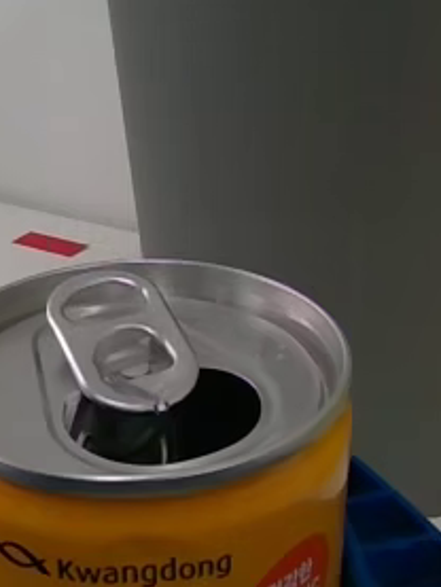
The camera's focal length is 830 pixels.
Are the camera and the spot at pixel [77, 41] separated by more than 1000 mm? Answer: no
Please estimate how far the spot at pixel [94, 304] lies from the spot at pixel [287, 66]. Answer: 110 mm
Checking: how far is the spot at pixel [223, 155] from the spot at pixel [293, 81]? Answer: 32 mm
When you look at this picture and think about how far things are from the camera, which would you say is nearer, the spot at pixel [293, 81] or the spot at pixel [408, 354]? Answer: the spot at pixel [293, 81]
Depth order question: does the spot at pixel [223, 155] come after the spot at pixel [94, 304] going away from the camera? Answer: yes
